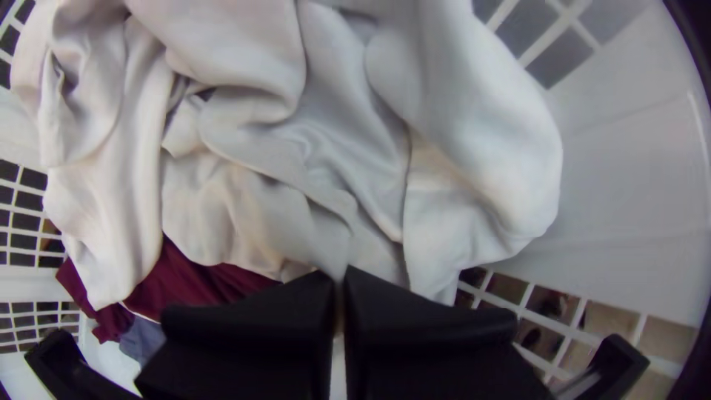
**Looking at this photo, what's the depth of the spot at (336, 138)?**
3.9 inches

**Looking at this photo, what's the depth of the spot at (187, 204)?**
4.0 inches

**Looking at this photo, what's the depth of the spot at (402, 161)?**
3.9 inches

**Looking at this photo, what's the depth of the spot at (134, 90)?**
3.2 inches

